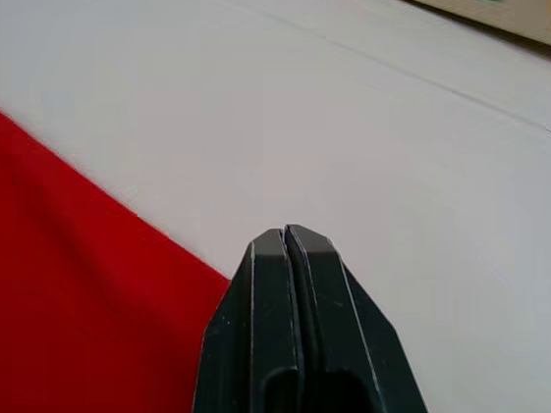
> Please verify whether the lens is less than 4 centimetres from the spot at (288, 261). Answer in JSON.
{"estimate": false}
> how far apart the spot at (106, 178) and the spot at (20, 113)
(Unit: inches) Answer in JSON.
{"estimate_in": 2.6}
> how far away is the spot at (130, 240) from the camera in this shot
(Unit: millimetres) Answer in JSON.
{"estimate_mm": 136}
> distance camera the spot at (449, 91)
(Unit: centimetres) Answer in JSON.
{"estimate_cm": 28.4}
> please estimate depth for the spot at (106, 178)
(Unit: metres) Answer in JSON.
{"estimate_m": 0.160}
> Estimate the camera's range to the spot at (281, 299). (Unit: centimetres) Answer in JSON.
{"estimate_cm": 6.6}
